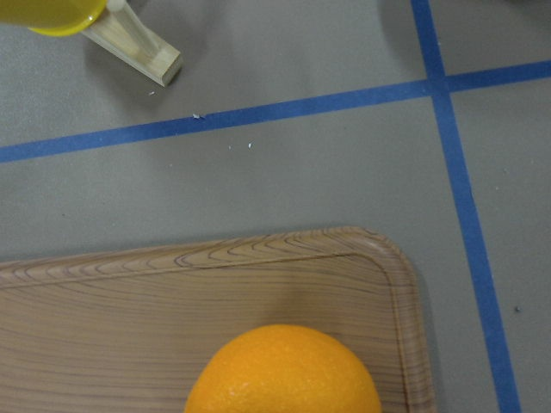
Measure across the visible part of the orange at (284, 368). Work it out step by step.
Actual span: about 6.2 cm
Endpoints: (205, 368), (365, 368)
Span in pixels = 365 - 205 = 160 px
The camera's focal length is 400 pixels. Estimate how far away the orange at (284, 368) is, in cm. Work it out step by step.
Depth = focal length * actual span / span in pixels = 400 * 6.2 / 160 = 15.5 cm
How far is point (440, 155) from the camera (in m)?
0.213
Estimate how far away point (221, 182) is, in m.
0.222
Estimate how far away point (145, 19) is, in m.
0.244
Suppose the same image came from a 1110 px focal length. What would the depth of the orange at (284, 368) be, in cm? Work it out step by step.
Depth = focal length * actual span / span in pixels = 1110 * 6.2 / 160 = 43.0 cm
